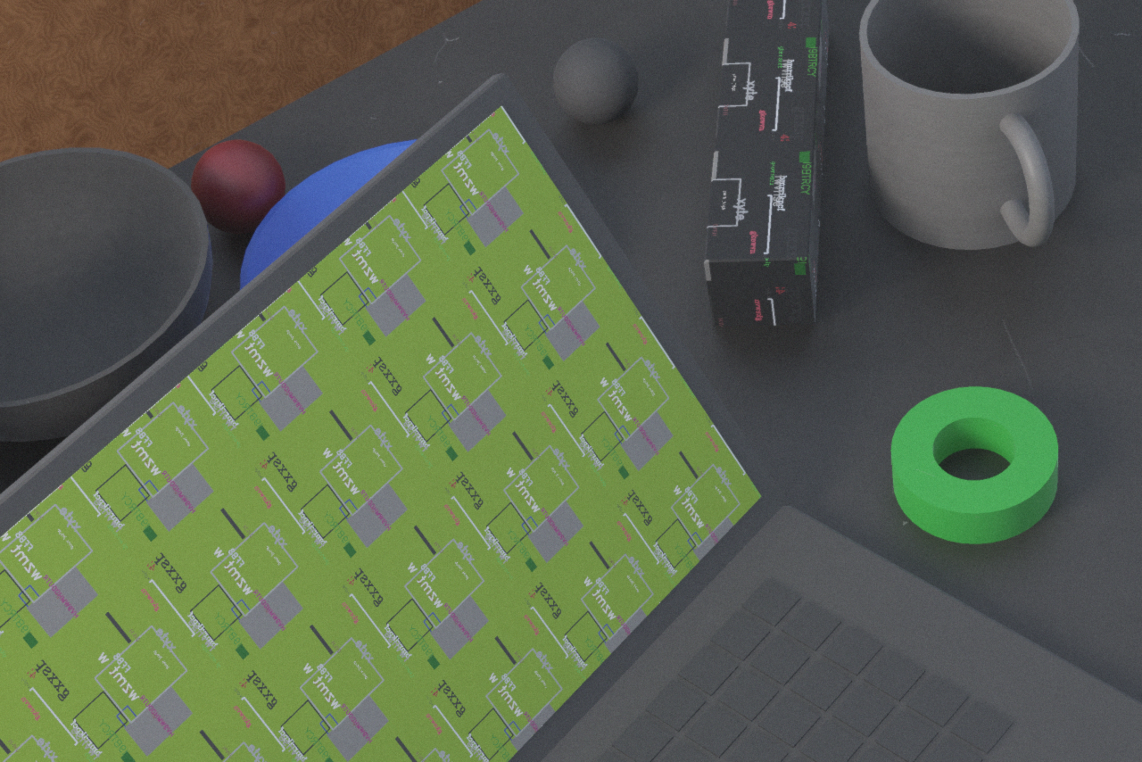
depth of the ball at (237, 185)
Give it in inches. Answer in a sentence.
The ball at (237, 185) has a depth from the camera of 41.1 inches.
How far off is the point at (391, 612) from whoever took this picture? Give it in inches. Answer in a sentence.
Measured from the camera, the point at (391, 612) is 32.1 inches away.
Which one is less deep in the scene, the point at (848, 741) or the point at (949, 16)? Answer in a sentence.
Between the point at (848, 741) and the point at (949, 16), the one that comes first in depth is the point at (848, 741).
From the point at (949, 16), how far is the mug at (971, 141)? Give it in inches. Answer in a sentence.
A string stretched from the point at (949, 16) to the mug at (971, 141) would measure 3.4 inches.
